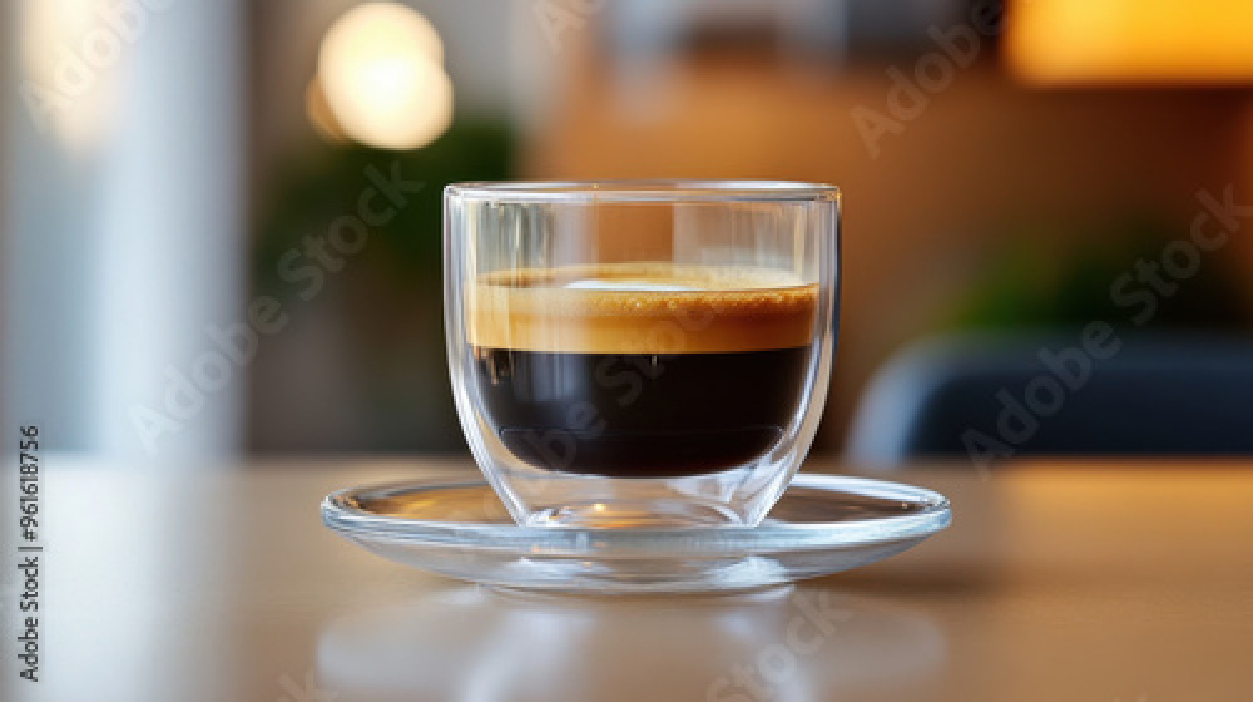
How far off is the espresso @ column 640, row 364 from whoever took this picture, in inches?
That's 20.7 inches.
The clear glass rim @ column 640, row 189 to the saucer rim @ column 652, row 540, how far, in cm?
Roughly 9.5 centimetres in a straight line.
